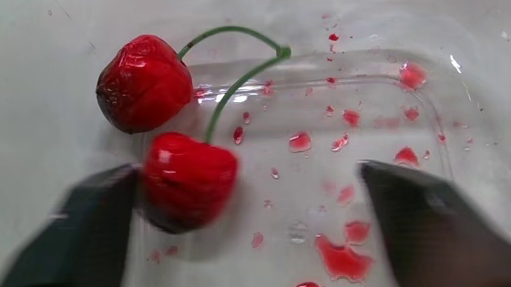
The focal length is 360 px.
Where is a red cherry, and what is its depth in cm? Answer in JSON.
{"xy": [189, 173], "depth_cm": 10.1}
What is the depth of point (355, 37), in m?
0.125
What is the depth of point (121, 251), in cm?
8.8
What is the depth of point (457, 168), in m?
0.110
